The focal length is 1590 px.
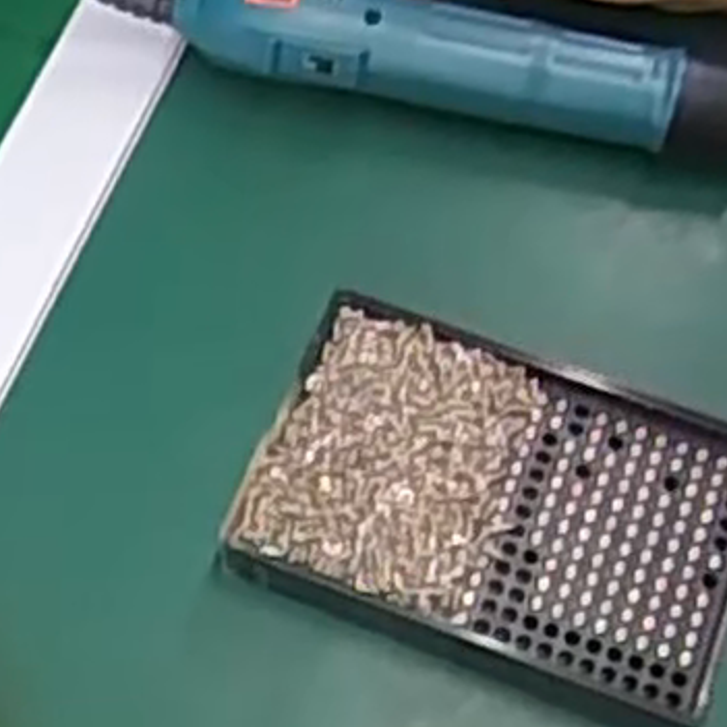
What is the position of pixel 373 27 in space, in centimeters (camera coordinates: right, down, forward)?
(0.3, -10.6, 50.5)

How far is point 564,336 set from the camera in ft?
1.69

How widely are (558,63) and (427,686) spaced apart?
19.9cm

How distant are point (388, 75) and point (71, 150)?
108 millimetres

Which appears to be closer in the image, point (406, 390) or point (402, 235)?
point (406, 390)

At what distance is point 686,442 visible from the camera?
0.47 meters

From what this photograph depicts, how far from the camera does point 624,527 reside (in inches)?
18.06

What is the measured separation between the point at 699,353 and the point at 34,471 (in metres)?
0.21

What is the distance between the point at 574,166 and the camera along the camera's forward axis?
1.720ft

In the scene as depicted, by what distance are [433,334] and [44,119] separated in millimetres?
156

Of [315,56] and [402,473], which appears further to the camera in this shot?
[315,56]

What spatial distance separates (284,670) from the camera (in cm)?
45.0

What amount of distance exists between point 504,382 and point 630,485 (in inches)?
1.83

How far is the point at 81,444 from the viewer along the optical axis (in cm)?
48.1

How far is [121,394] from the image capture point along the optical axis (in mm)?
490

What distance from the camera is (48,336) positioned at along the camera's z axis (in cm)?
48.8

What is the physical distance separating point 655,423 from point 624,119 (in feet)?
0.34

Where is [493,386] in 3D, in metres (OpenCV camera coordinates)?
(0.038, 0.007, 0.470)

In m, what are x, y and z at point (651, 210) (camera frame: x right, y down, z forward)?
(0.092, -0.049, 0.525)

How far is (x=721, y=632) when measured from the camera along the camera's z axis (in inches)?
17.52
